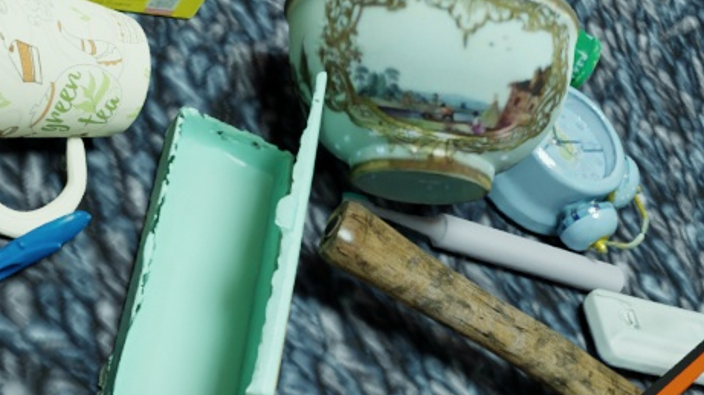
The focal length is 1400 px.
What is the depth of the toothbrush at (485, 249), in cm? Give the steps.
Edges: (345, 197), (626, 279)
True span across the view ≈ 16.5 cm
Span in the image = √((626 - 345)² + (279 - 197)²) = 293 px
Depth = focal length × true span / span in the image = 1400 × 16.5 / 293 = 78.8 cm
